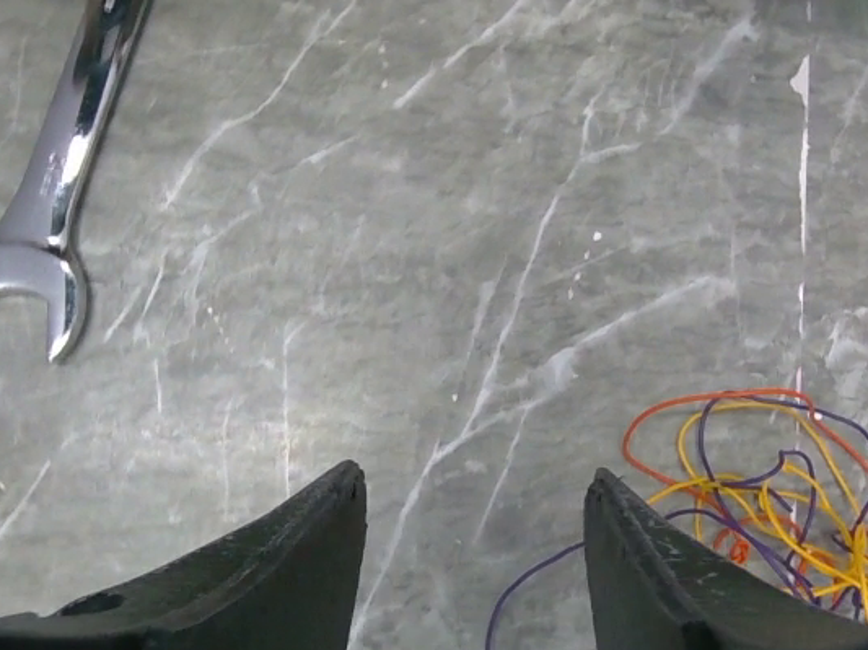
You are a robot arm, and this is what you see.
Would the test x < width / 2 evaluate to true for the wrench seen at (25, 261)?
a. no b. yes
b. yes
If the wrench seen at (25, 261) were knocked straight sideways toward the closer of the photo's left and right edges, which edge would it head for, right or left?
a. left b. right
a. left
